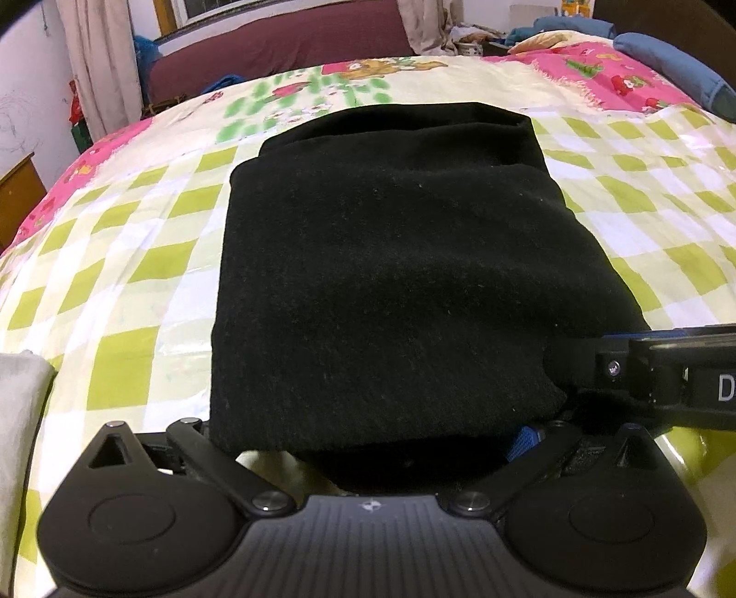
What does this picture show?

A black gripper is in front of a folded black cloth on a green and white checked cover, with pink patterned fabric and a maroon piece of furniture farther back.

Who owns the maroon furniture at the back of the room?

Can't tell from the photo.

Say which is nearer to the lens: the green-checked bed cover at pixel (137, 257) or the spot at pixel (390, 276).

The spot at pixel (390, 276).

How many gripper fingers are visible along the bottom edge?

Two.

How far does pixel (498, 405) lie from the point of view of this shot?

Around 100 millimeters.

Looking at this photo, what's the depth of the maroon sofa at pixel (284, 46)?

Around 1524 millimeters.

